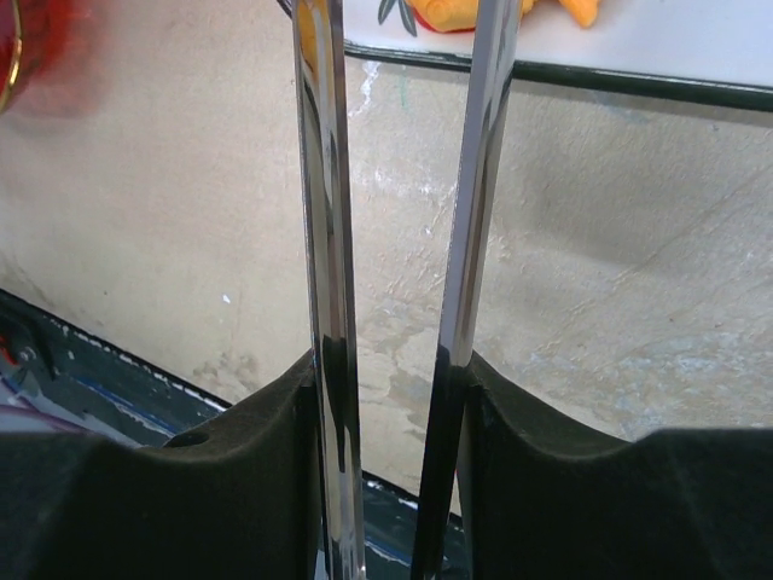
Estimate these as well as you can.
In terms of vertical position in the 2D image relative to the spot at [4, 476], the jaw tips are further up.
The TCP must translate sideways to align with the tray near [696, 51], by 7.8 cm right.
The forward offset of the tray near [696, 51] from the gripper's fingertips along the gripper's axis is 4.2 cm.
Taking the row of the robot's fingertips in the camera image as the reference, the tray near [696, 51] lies above it.
